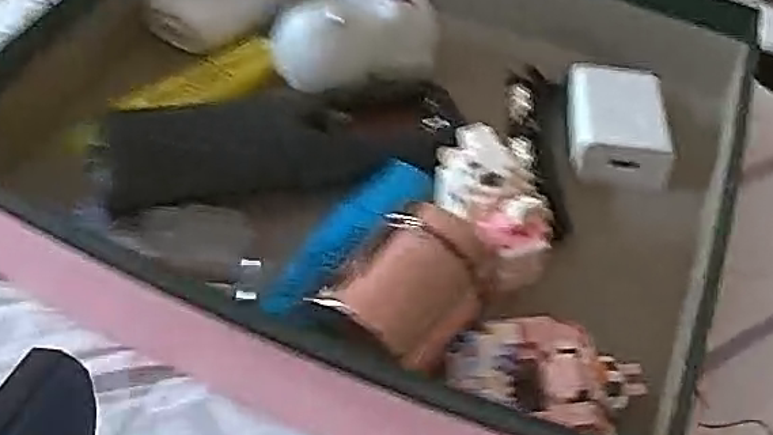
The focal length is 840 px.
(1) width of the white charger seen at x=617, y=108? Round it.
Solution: 0.04 meters
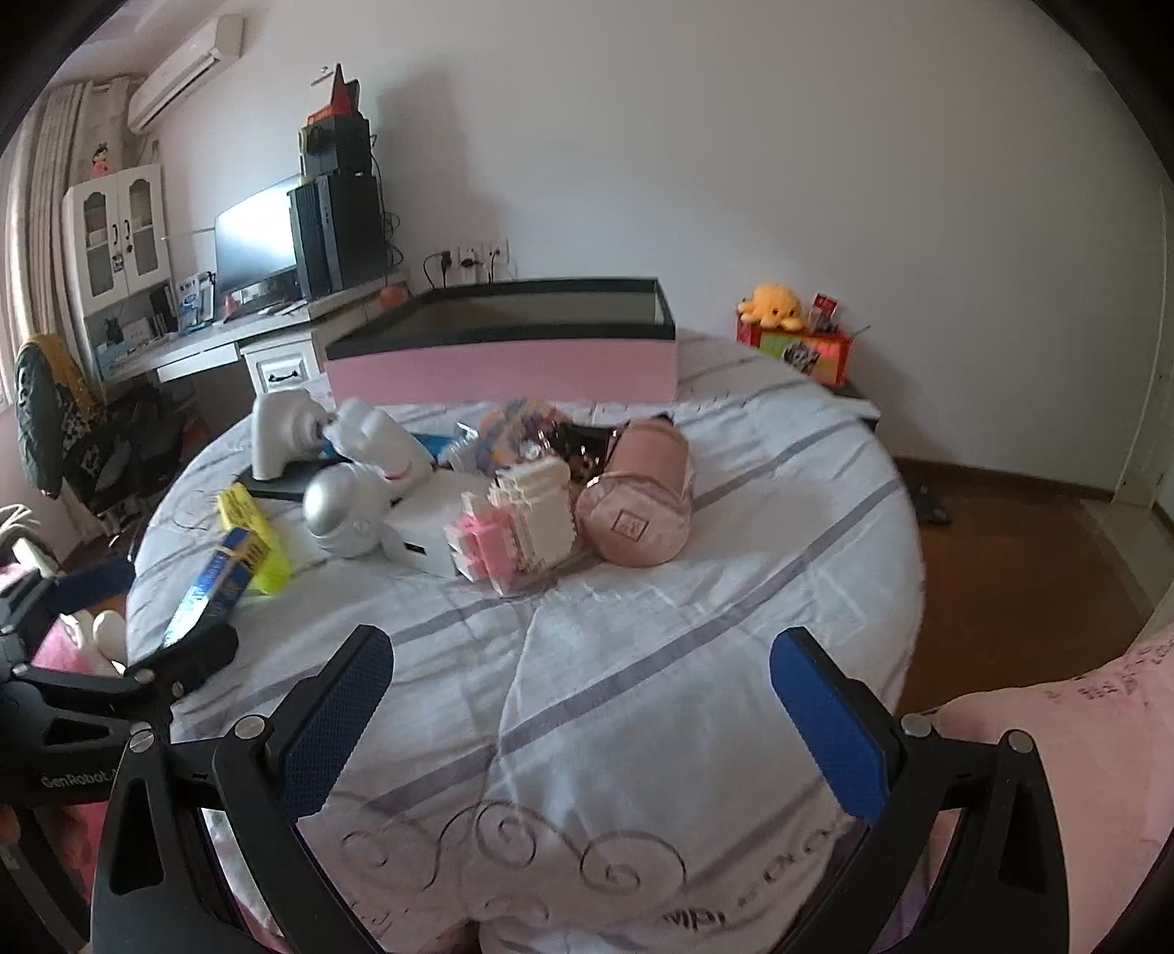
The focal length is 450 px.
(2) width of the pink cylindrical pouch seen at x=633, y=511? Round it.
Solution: 0.05 meters
